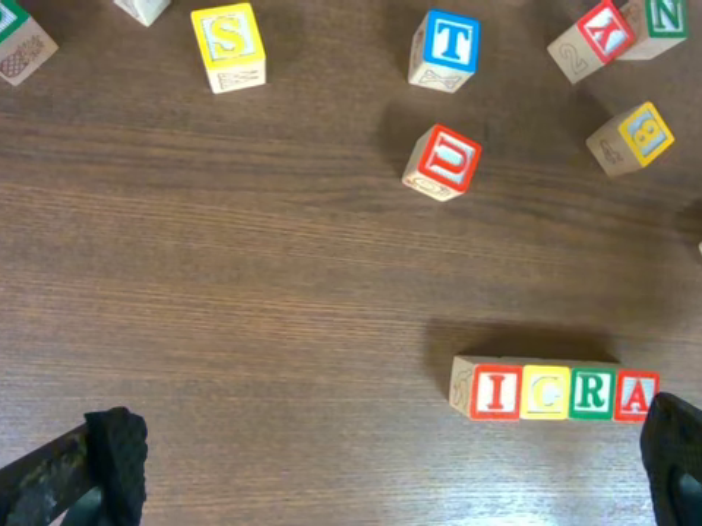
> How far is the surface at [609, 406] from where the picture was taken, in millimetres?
Around 268 mm.
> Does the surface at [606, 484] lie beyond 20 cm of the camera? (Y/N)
Y.
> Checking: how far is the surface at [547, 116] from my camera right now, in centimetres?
Around 30.0 cm.
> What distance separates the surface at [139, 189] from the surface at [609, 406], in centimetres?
Around 29.1 cm.
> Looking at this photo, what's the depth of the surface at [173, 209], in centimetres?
Around 26.2 cm.
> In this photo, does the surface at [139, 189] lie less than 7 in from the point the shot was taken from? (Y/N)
N.
